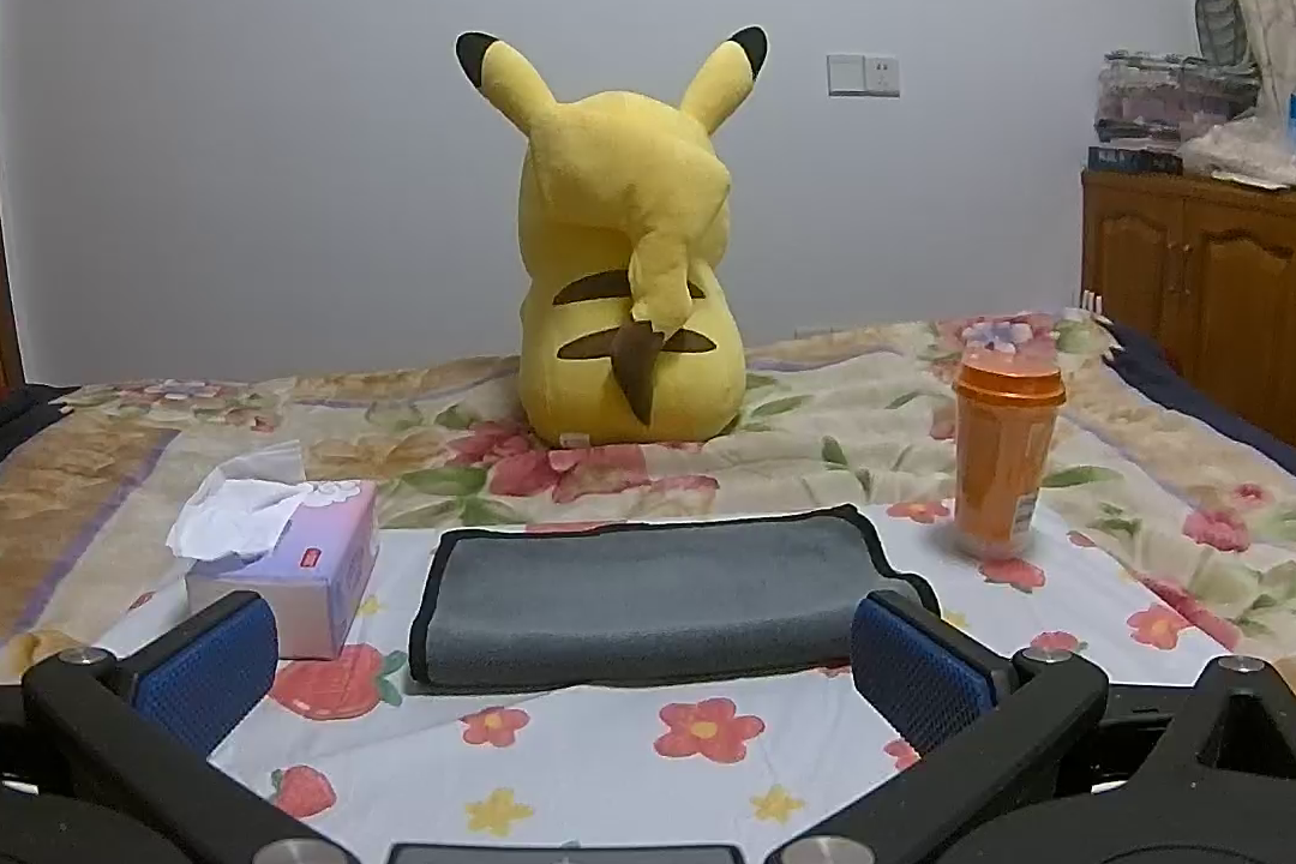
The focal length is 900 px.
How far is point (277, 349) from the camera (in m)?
1.920
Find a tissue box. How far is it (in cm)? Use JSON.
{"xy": [311, 577], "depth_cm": 49.2}
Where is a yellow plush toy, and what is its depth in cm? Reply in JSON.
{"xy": [631, 345], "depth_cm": 84.6}
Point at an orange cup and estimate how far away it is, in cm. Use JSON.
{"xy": [1005, 399], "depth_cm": 54.7}
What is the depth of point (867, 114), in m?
1.855
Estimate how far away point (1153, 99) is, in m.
1.611
